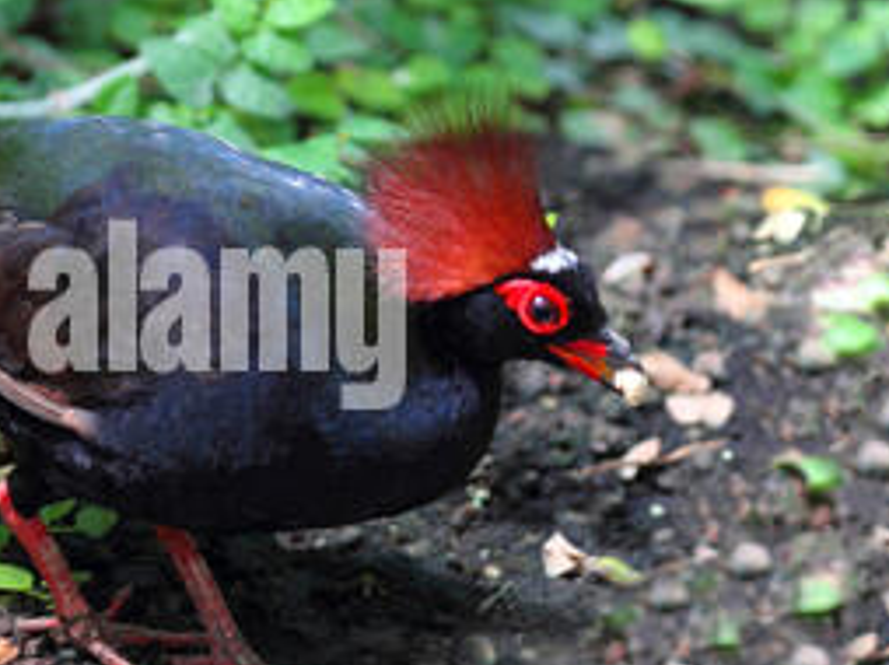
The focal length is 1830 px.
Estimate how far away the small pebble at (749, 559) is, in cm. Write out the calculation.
Endpoints: (726, 560), (772, 560)
Actual span ≈ 8.8 cm
Span in the image = 772 - 726 = 46 px
Distance = focal length · actual span / span in the image = 1830 · 8.8 / 46 = 350.1 cm
